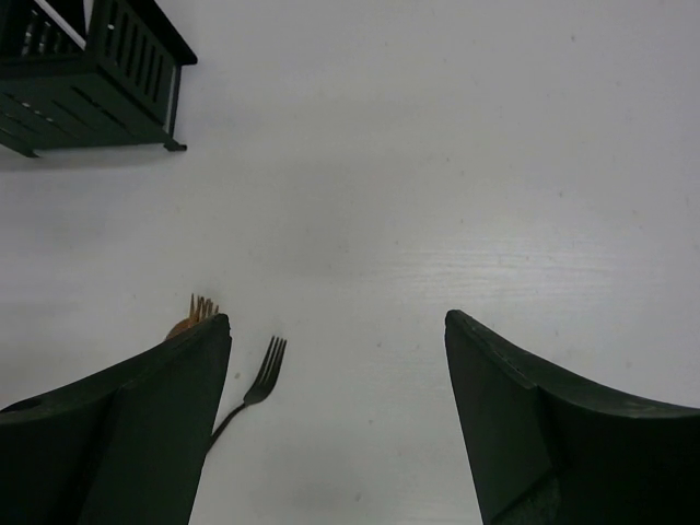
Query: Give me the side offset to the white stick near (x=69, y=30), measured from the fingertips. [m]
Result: Something like 0.232 metres left.
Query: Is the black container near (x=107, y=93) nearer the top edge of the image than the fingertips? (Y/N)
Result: Y.
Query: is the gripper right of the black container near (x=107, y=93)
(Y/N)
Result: Y
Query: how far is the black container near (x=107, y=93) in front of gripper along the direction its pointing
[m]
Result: Roughly 0.243 metres.
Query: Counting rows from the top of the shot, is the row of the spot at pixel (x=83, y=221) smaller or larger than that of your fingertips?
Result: The row number is smaller for the spot at pixel (x=83, y=221).
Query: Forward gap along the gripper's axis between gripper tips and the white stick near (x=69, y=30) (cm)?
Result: Something like 30.5 centimetres.
